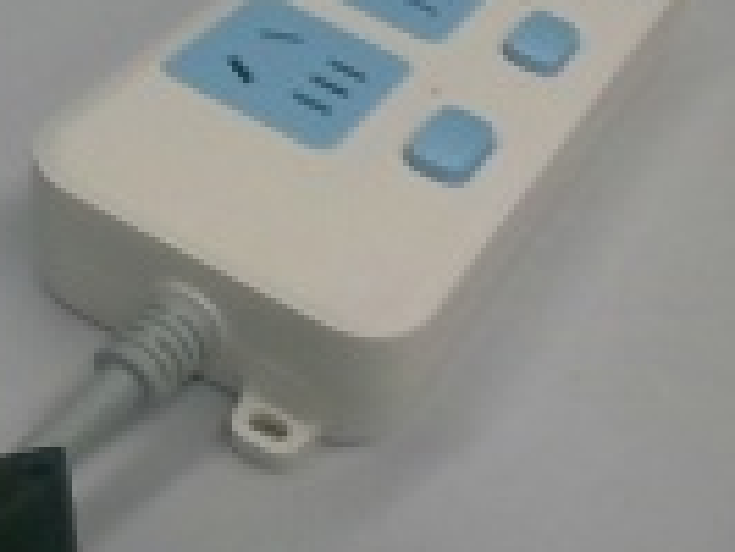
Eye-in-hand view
Question: Compared with point x=201, y=549, is point x=505, y=69 farther from the camera?
(A) No
(B) Yes
Answer: B

Question: Compared with point x=605, y=311, is point x=660, y=510 farther from the camera?
(A) No
(B) Yes
Answer: A

Question: Give the depth of point x=494, y=140 relative to the camera.
(A) 25.5 inches
(B) 14.9 inches
(C) 8.7 inches
(D) 43.6 inches
Answer: C

Question: In this picture, how far from the camera is point x=527, y=361?
(A) 8.9 inches
(B) 22.0 inches
(C) 34.7 inches
(D) 14.0 inches
Answer: A

Question: What's the depth of point x=256, y=455 in this frame?
(A) 7.8 inches
(B) 11.1 inches
(C) 5.4 inches
Answer: A

